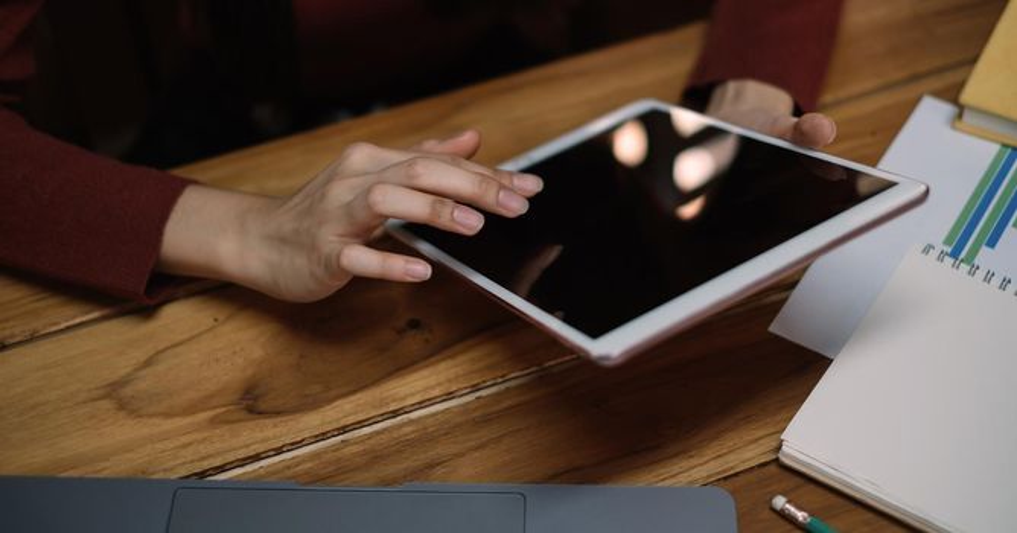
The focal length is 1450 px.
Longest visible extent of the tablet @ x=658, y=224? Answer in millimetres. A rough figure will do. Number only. 242
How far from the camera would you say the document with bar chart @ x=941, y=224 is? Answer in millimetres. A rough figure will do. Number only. 744
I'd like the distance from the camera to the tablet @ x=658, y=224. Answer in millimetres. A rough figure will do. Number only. 674
